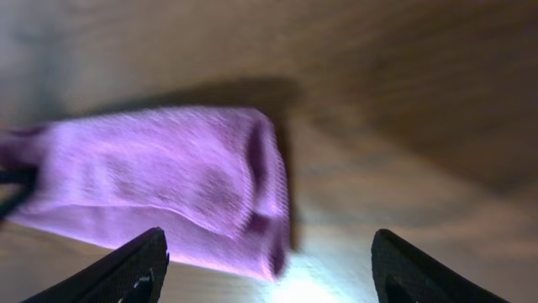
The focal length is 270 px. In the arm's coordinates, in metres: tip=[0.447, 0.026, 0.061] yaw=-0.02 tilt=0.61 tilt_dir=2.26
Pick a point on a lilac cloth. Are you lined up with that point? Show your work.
Lilac cloth: pixel (174, 168)
Spot straight below the gripper: (316, 213)
Gap right in the image ≈ -0.096 m
Gap up in the image ≈ 0.024 m
Image right, in the arm's axes = (cos(yaw), sin(yaw)) = (cos(-0.02), sin(-0.02)) = (1.000, -0.020)
Image up, in the arm's axes = (-sin(yaw), cos(yaw)) = (0.020, 1.000)
Move = gap right · image right + gap up · image up = -0.096 · (1.000, -0.020) + 0.024 · (0.020, 1.000) = (-0.096, 0.026) m
New position = tip + move = (0.447, 0.026) + (-0.096, 0.026) = (0.351, 0.052) m
Distance to move = √((-0.096)² + 0.026²) = 0.099 m
Lined up (within 0.02 m)? 0.099 ≥ 0.02, so no
